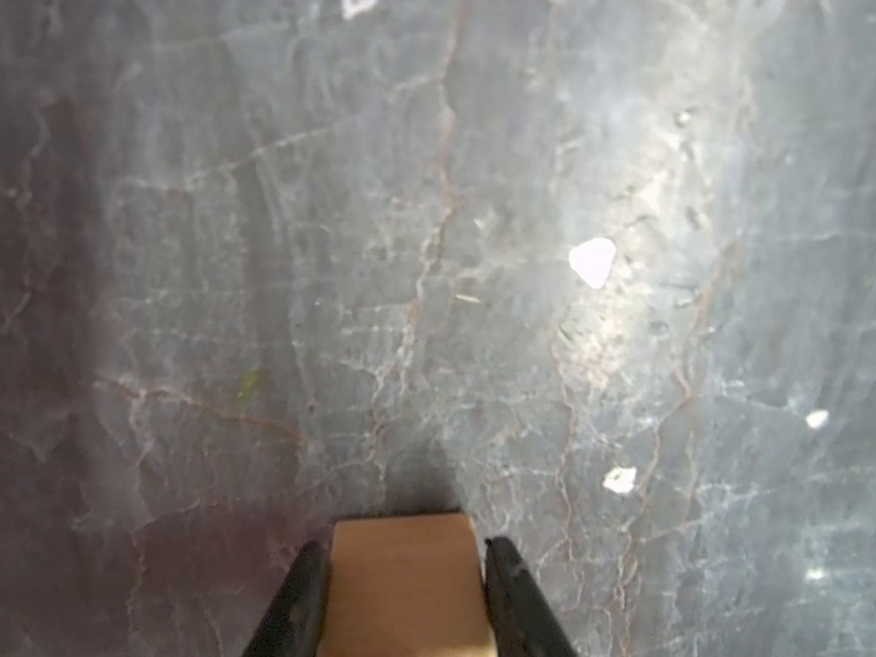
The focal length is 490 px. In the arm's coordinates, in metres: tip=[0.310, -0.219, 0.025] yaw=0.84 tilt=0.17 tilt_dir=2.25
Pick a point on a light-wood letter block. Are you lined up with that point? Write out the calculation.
Light-wood letter block: at (406, 602)
Where the gripper would land: (407, 564)
Offset right in the picture: about -0.001 m
Offset up in the picture: about 0.004 m
Picture right, in the arm's axes = (cos(yaw), sin(yaw)) = (cos(0.84), sin(0.84)) = (0.667, 0.745)
Picture up, in the arm's axes = (-sin(yaw), cos(yaw)) = (-0.745, 0.667)
Move = offset right * picture right + offset up * picture up = -0.001 * (0.667, 0.745) + 0.004 * (-0.745, 0.667) = (-0.004, 0.002) m
New position = tip + move = (0.310, -0.219) + (-0.004, 0.002) = (0.306, -0.217) m
Distance to move = sqrt((-0.004)^2 + 0.002^2) = 0.004 m
Lined up (within 0.02 m)? 0.004 < 0.02, so yes
